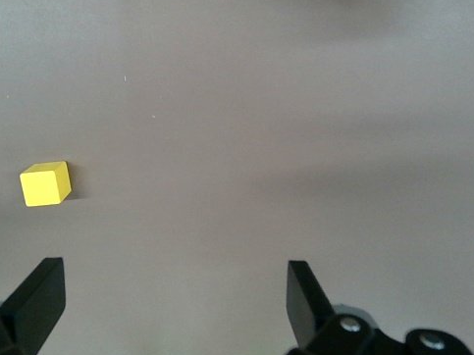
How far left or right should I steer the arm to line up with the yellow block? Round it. left: 20 cm
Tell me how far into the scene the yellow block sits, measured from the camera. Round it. 52 cm
